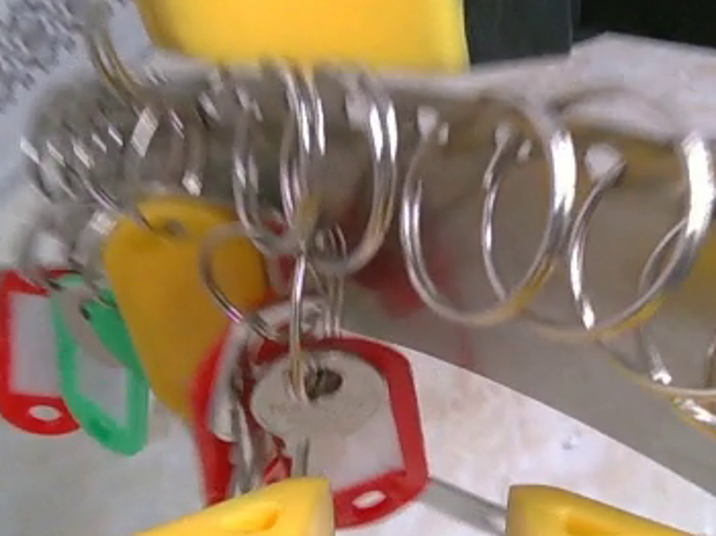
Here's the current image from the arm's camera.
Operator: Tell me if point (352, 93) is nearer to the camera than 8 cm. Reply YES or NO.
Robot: NO
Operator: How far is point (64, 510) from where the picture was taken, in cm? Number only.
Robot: 46.4
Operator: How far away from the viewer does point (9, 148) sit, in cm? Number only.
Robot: 72.1
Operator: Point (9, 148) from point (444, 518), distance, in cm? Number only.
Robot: 51.9
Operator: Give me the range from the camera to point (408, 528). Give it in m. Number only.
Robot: 0.416
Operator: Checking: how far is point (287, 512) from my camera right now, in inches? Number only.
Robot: 3.3
